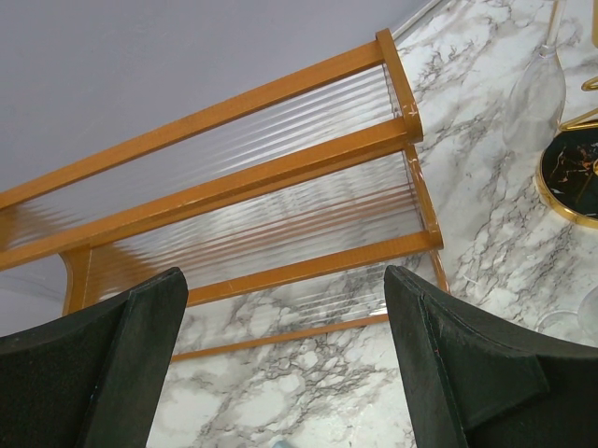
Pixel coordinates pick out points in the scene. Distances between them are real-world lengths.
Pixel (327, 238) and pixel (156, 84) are 0.345 m apart.
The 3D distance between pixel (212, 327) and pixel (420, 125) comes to 0.472 m.
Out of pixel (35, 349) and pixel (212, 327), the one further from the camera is pixel (212, 327).
